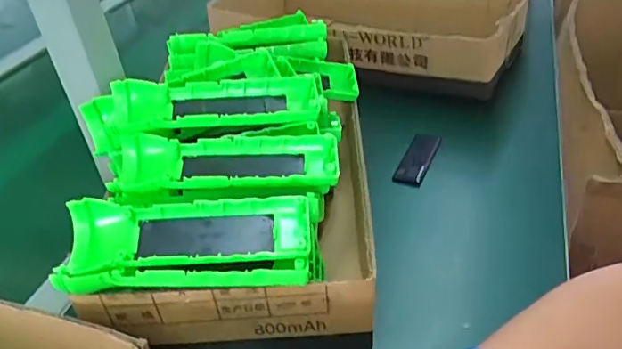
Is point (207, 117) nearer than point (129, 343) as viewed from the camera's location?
No

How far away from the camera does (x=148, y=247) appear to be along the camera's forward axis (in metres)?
0.373

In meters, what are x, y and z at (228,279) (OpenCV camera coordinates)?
(-0.053, 0.067, 0.349)

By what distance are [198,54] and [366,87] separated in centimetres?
24.5

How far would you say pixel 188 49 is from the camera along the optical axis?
0.558 metres

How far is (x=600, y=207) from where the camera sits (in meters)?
0.492

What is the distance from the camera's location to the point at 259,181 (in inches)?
15.19

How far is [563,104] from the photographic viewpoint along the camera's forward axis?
64.7 centimetres

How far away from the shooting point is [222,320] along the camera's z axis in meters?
0.377

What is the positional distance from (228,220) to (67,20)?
0.755ft

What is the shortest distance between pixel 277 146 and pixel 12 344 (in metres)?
0.243

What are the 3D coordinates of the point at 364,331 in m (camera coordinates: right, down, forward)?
(0.038, 0.112, 0.389)

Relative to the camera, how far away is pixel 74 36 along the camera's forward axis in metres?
0.462

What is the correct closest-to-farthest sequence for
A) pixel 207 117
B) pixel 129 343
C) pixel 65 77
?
pixel 129 343 → pixel 207 117 → pixel 65 77

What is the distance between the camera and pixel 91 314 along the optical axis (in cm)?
37.2

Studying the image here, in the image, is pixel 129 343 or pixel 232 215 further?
pixel 232 215

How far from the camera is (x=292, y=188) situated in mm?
392

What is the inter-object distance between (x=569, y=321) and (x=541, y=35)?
573mm

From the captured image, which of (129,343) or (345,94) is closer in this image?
(129,343)

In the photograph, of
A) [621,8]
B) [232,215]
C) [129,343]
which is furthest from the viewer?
[621,8]

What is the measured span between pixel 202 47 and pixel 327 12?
0.421 meters

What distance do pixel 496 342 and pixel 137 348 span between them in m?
0.227

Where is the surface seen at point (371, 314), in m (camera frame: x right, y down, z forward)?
(0.042, 0.097, 0.378)
